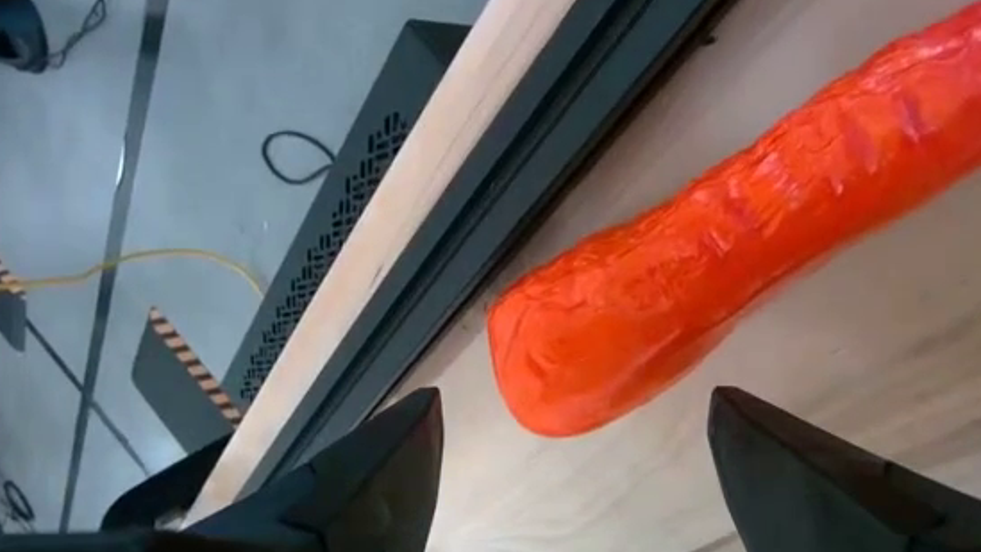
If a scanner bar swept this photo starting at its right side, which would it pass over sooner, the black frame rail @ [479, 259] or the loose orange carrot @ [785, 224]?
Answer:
The loose orange carrot.
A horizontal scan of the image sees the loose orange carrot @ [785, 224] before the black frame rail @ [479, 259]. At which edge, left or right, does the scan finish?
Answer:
Left.
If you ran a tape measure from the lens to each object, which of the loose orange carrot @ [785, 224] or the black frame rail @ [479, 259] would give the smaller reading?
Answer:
The loose orange carrot.
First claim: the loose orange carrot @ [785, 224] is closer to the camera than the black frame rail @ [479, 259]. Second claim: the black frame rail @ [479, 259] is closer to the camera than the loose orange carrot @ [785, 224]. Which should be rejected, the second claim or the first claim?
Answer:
The second claim.
